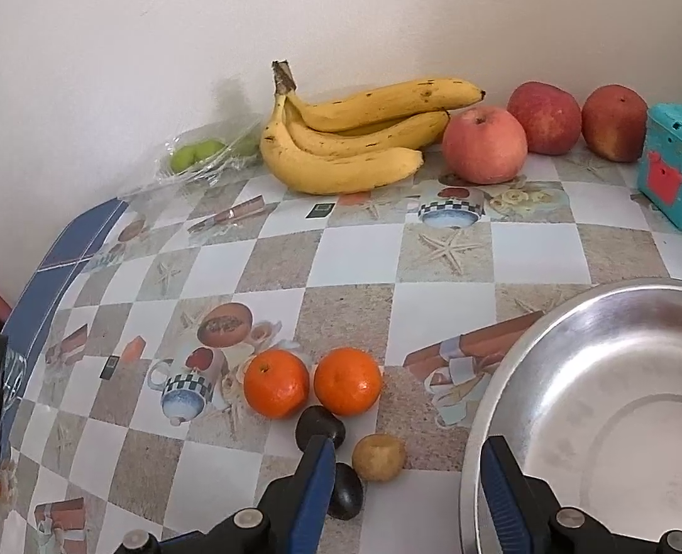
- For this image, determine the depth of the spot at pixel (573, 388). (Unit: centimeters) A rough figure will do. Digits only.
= 17
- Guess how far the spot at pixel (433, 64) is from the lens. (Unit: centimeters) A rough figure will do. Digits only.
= 38
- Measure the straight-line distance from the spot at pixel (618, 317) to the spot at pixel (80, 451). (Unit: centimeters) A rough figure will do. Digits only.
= 41
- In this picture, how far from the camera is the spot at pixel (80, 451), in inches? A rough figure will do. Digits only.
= 10
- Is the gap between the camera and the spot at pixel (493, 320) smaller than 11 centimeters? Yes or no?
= No.
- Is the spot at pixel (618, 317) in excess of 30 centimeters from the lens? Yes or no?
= No.
